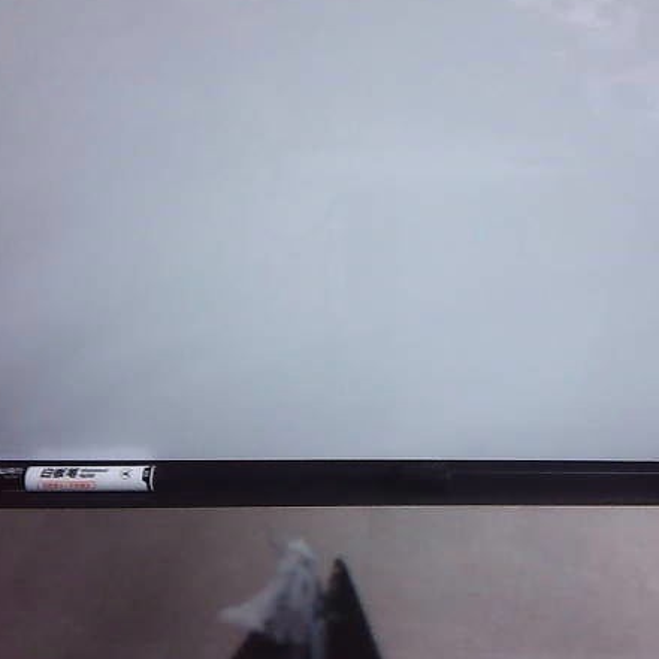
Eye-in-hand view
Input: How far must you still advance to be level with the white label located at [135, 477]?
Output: 0.255 metres
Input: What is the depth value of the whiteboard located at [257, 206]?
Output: 0.373 metres
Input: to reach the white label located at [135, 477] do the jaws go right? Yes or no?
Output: No
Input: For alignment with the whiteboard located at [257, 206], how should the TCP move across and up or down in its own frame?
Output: Left: 0.063 metres; down: 0.050 metres
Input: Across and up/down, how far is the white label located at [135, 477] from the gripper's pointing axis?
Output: Left: 0.148 metres; down: 0.214 metres
